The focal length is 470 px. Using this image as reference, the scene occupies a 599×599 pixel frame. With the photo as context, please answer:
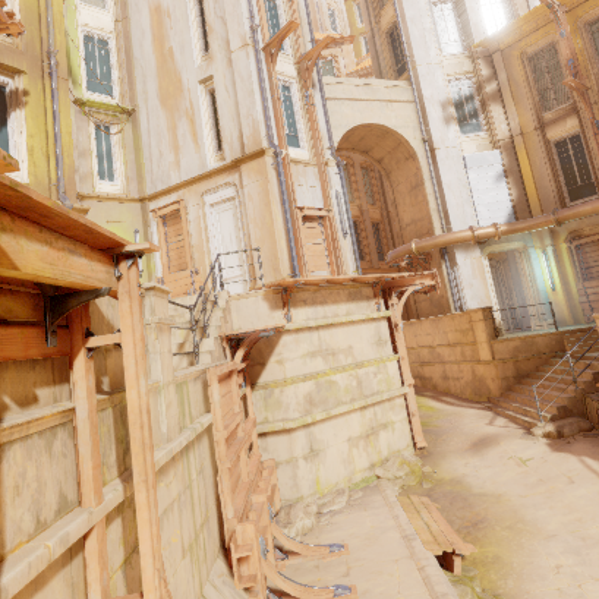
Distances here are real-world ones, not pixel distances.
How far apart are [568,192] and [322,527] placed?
1575 centimetres

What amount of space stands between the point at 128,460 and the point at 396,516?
7.20 metres

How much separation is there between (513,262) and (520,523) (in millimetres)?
13375

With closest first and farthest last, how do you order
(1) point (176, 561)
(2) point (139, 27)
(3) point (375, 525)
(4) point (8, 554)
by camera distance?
(4) point (8, 554)
(1) point (176, 561)
(3) point (375, 525)
(2) point (139, 27)

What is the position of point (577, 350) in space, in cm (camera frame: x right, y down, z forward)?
(858, 152, 1458)

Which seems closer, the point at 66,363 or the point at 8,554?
the point at 8,554

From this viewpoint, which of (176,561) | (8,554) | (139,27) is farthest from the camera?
(139,27)

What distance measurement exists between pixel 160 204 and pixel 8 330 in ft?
49.4

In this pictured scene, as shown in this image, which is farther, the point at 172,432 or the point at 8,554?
the point at 172,432

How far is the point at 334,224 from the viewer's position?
15.8m

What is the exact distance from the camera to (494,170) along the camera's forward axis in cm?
1891

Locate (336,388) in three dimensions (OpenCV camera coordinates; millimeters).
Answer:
(926, 2182, 12042)

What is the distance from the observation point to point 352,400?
1232 cm

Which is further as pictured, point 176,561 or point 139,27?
point 139,27

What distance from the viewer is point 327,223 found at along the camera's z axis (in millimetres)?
15686

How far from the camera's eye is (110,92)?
17.8 meters

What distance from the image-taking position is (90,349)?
3352 mm

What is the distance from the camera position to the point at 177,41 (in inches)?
656

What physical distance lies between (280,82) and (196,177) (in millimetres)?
4646

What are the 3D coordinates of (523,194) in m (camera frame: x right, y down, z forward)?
(9.21, -4.39, 18.80)

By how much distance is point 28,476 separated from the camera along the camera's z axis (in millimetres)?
2759

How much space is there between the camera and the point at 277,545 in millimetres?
9258

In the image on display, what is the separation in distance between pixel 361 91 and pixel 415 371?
12089 mm
